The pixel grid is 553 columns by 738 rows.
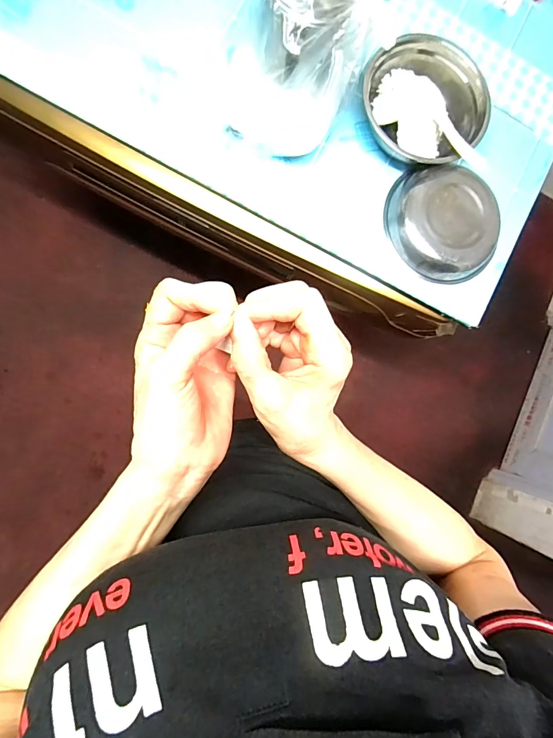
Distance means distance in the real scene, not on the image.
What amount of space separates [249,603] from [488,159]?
718 millimetres

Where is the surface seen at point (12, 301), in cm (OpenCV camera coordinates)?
(-82.1, -21.0, 117.0)

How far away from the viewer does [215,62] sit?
21.15 inches

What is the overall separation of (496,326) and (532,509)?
2.030 feet

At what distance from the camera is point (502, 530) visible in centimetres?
122.8

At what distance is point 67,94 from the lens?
0.511 m

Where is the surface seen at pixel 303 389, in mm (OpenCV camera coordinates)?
(16, 13, 234)

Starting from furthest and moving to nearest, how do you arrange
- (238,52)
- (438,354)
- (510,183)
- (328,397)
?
(438,354) > (510,183) > (238,52) > (328,397)

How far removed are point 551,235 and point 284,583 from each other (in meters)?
1.572

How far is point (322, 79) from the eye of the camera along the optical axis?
0.472m

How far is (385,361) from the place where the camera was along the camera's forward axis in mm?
1371

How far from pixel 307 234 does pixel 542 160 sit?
40.3 centimetres

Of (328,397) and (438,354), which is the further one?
(438,354)

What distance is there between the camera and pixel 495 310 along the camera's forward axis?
4.450 ft

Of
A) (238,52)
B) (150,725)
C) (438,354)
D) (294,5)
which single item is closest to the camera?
(150,725)

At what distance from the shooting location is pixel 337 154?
56.5 centimetres

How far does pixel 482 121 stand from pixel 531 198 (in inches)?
5.70

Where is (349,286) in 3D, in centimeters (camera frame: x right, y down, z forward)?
(11.7, -13.4, 60.8)

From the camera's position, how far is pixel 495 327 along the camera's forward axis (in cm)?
136.3

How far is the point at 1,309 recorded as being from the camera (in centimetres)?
117.1

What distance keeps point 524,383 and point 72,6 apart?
5.368ft

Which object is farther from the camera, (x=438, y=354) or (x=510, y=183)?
(x=438, y=354)

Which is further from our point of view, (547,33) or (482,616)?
(547,33)
